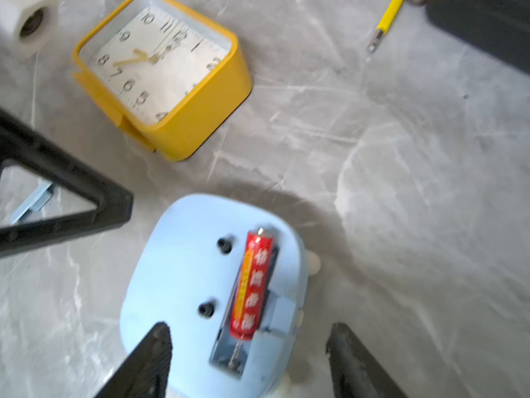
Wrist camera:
Input: Can you confirm the yellow square clock at <165, 74> lies to the right of the end effector?
Output: no
Input: What's the camera's distance to the yellow square clock at <165, 74>?
Output: 227 millimetres
Input: Along the gripper's pointing direction, how far is the fingertip plane from the red battery at <250, 284>?
Output: 33 millimetres
